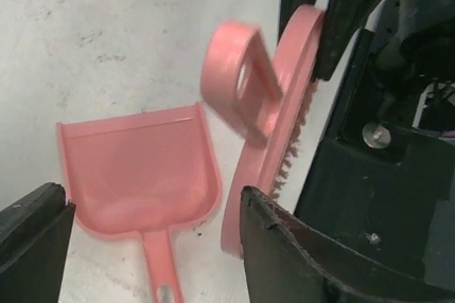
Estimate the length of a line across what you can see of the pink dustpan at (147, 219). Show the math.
Physical size ≈ 12.2 cm
Edge pixels: (86, 230), (215, 208)
Size in pixels = √((215 - 86)² + (230 - 208)²) = 131 px
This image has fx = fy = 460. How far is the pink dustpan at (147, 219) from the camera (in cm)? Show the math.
Distance from the camera = focal length × physical size / size in pixels = 460 × 12.2 / 131 = 42.8 cm
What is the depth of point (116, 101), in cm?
46.6
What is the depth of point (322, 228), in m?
0.445
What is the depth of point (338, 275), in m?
0.076
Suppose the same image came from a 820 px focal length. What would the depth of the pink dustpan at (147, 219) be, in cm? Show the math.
Distance from the camera = focal length × physical size / size in pixels = 820 × 12.2 / 131 = 76.4 cm
